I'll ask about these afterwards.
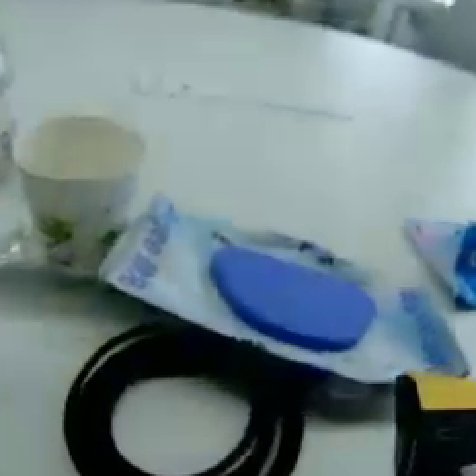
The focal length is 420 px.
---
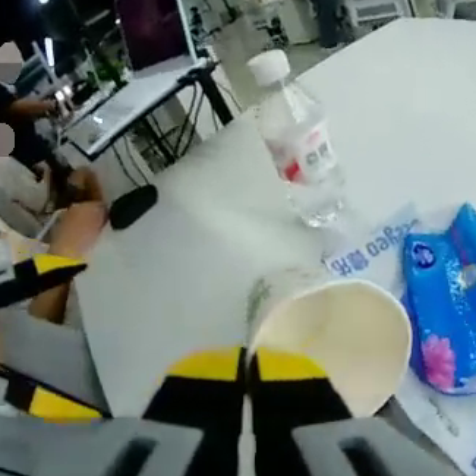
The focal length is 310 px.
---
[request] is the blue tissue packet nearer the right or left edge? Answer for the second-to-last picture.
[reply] left
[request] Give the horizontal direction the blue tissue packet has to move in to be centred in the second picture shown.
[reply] left
